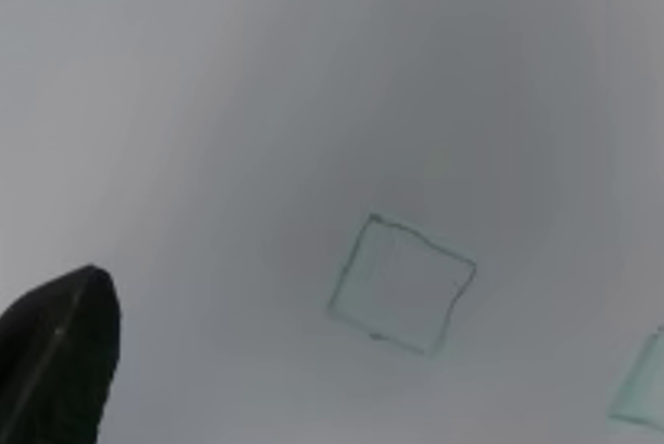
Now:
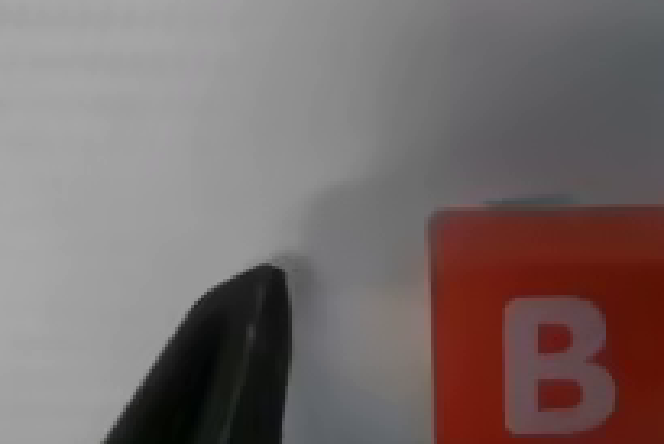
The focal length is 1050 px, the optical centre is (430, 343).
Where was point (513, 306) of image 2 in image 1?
out of view
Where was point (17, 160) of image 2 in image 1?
out of view
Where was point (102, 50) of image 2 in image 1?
out of view
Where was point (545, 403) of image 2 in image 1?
out of view
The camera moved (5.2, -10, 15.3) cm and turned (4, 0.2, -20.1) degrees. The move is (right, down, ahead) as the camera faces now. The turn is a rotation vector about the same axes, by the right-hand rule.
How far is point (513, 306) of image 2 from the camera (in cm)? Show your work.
In image 1: out of view, so can't triangulate
Depth by eye ≈ 11.5 cm
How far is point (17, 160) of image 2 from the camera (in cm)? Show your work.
In image 1: out of view, so can't triangulate
Depth by eye ≈ 12.4 cm
